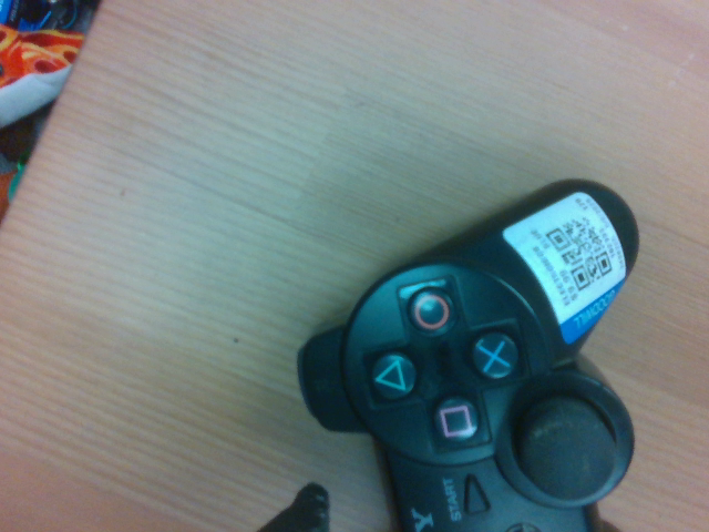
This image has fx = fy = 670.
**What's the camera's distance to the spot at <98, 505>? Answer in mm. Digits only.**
193

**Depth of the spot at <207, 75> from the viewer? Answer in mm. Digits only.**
190

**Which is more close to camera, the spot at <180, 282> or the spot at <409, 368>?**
spot at <409, 368>

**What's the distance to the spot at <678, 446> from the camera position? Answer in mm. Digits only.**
201

